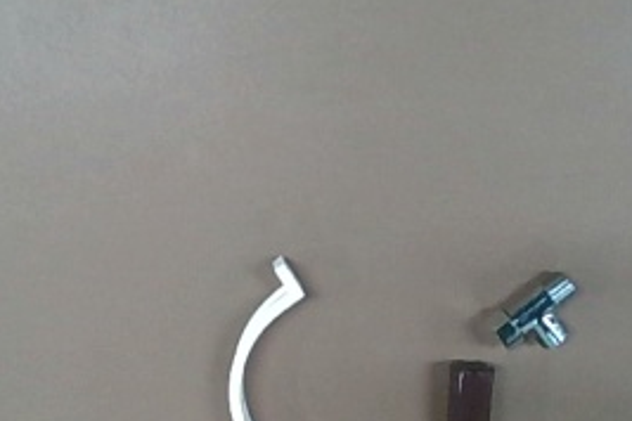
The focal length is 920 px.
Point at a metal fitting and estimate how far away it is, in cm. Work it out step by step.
Pixel: (533, 315)
Endpoints: (531, 337), (543, 274)
Size in pixels = √((543 − 531)² + (337 − 274)²) = 64 px
Actual size ≈ 4.3 cm
Depth = focal length × actual size / size in pixels = 920 × 4.3 / 64 = 61.8 cm
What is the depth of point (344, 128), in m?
0.59
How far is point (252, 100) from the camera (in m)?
0.59
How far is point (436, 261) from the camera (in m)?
0.61
